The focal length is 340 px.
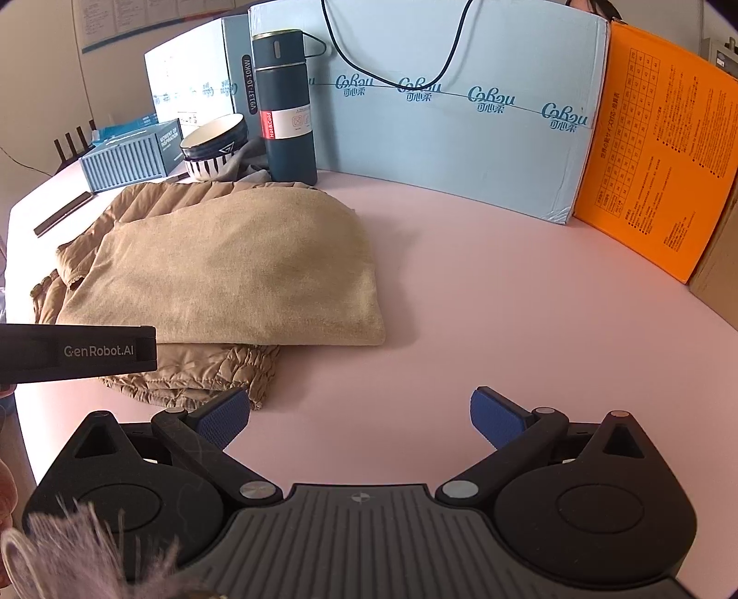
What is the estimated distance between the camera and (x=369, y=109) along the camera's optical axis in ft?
1.319

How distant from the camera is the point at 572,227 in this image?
0.384m

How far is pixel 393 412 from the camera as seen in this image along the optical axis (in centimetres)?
22.4

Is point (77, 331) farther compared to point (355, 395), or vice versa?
point (355, 395)

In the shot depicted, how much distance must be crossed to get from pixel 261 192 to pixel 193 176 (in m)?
0.264

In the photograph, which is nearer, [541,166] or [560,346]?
[560,346]

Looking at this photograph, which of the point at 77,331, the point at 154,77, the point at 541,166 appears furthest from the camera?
the point at 154,77

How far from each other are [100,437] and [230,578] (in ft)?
0.198

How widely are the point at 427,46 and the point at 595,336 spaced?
359 millimetres

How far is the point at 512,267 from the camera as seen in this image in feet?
1.075

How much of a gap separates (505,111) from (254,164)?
37.6 centimetres

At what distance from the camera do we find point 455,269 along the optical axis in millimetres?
328

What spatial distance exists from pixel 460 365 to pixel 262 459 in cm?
15.6

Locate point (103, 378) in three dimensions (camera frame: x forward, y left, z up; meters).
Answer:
(0.234, 0.220, -0.062)

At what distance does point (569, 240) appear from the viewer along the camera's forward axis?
365 mm

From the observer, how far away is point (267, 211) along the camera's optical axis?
31.2cm

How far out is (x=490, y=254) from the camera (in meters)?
0.343

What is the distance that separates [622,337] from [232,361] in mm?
341

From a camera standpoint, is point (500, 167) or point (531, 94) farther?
point (500, 167)

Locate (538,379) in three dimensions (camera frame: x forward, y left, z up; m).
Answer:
(0.231, -0.137, -0.056)

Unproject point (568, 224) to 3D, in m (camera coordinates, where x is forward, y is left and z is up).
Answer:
(0.391, -0.283, 0.111)

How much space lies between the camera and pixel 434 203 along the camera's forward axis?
0.421 meters

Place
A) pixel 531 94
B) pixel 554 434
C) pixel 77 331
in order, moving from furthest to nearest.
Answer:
pixel 531 94 > pixel 77 331 > pixel 554 434
